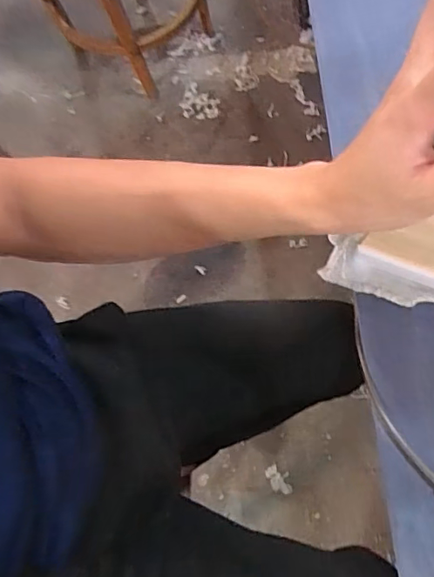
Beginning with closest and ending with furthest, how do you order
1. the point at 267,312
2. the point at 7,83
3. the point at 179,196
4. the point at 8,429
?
1. the point at 179,196
2. the point at 8,429
3. the point at 267,312
4. the point at 7,83

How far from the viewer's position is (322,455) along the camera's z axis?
1291mm

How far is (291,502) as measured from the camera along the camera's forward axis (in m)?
1.297

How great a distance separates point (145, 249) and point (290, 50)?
4.703 ft

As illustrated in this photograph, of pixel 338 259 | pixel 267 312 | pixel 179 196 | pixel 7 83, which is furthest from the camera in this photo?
pixel 7 83

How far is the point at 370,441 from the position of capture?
1.251 meters

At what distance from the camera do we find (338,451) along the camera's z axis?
1.280m

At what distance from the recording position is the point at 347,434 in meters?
1.275

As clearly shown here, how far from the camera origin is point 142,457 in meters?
0.553

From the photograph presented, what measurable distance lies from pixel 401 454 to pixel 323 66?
64.9 centimetres

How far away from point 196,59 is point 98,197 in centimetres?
144.5

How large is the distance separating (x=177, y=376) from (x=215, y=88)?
128.9 centimetres

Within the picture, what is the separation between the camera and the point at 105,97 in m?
1.661

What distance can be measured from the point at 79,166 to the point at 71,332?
0.228 meters

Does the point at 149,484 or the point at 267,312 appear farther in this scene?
the point at 267,312

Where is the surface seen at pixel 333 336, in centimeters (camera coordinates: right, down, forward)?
(14.9, 5.8, 61.3)

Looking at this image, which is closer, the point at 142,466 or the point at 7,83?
the point at 142,466

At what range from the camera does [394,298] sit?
0.594 m

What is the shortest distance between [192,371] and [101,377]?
9.3 cm

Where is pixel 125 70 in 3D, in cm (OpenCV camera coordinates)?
(-28.5, -72.6, 169.0)

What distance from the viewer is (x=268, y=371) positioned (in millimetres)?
594

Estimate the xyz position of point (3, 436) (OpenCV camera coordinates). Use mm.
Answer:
(-150, 107, 420)
